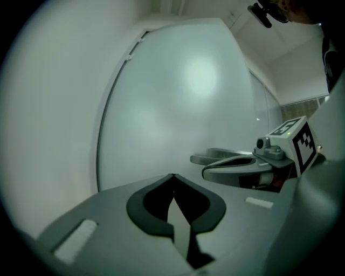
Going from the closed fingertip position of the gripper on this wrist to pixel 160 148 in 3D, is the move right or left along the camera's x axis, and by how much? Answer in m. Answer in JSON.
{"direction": "left", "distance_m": 0.099}

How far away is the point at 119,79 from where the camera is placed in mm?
514

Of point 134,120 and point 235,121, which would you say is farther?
point 235,121

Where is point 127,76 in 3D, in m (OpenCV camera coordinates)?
(-0.376, -0.498, 0.531)

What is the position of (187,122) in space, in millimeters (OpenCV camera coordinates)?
(115, -110, 614)

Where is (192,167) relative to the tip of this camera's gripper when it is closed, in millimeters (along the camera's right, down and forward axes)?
(151, 192, 511)

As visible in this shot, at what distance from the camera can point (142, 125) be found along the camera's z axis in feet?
1.837

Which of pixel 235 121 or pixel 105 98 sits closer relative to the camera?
pixel 105 98

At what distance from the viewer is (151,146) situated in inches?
22.47

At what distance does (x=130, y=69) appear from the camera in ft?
1.751

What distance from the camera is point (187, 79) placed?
0.616m

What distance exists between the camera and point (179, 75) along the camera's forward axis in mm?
606

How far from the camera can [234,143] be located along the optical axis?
69.0 cm

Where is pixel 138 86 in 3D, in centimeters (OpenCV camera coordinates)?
(-26.7, -39.1, 55.2)

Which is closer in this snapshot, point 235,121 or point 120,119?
point 120,119

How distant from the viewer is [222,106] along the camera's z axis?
2.138 ft

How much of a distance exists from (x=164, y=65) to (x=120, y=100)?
0.486 meters

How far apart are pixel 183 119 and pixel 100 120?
24.55 inches

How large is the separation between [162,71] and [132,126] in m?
0.525

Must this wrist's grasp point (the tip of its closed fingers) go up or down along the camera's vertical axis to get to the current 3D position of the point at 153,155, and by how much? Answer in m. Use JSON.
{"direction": "down", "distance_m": 0.078}

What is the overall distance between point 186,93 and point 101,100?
66.2cm

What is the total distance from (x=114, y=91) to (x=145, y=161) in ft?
1.965

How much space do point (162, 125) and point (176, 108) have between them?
16.5 cm

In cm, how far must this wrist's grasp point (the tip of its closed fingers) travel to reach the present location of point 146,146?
49.5

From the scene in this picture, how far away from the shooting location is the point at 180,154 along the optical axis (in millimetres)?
605
